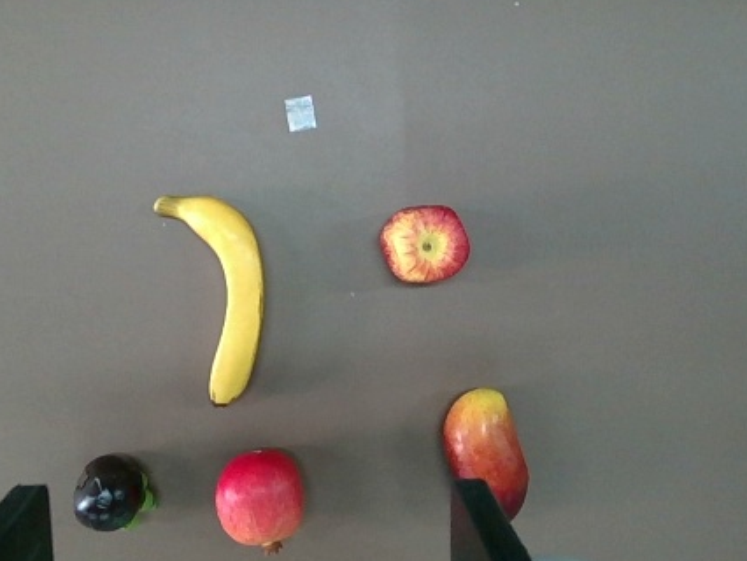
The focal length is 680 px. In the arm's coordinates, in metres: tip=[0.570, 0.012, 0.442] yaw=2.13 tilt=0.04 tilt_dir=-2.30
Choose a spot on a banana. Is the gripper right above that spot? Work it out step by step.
Banana: pixel (216, 223)
Going straight down, the gripper lands at: (293, 283)
Error right in the picture ≈ -0.065 m
Error up in the picture ≈ 0.056 m
Picture right, in the arm's axes = (cos(yaw), sin(yaw)) = (cos(2.13), sin(2.13)) = (-0.531, 0.848)
Picture up, in the arm's axes = (-sin(yaw), cos(yaw)) = (-0.848, -0.531)
Move = error right · picture right + error up · picture up = -0.065 · (-0.531, 0.848) + 0.056 · (-0.848, -0.531) = (-0.013, -0.085) m
Goal = tip + move = (0.570, 0.012) + (-0.013, -0.085) = (0.557, -0.073) m
Length of the move = √((-0.013)² + (-0.085)²) = 0.086 m
Lined up (within 0.02 m)? 0.086 ≥ 0.02, so no
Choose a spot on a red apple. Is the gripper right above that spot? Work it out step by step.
Red apple: pixel (423, 241)
Going straight down, the gripper lands at: (293, 283)
Error right in the picture ≈ 0.108 m
Error up in the picture ≈ 0.040 m
Picture right, in the arm's axes = (cos(yaw), sin(yaw)) = (cos(2.13), sin(2.13)) = (-0.531, 0.848)
Picture up, in the arm's axes = (-sin(yaw), cos(yaw)) = (-0.848, -0.531)
Move = error right · picture right + error up · picture up = 0.108 · (-0.531, 0.848) + 0.040 · (-0.848, -0.531) = (-0.091, 0.070) m
Goal = tip + move = (0.570, 0.012) + (-0.091, 0.070) = (0.479, 0.082) m
Length of the move = √((-0.091)² + 0.070²) = 0.115 m
Lined up (within 0.02 m)? 0.115 ≥ 0.02, so no
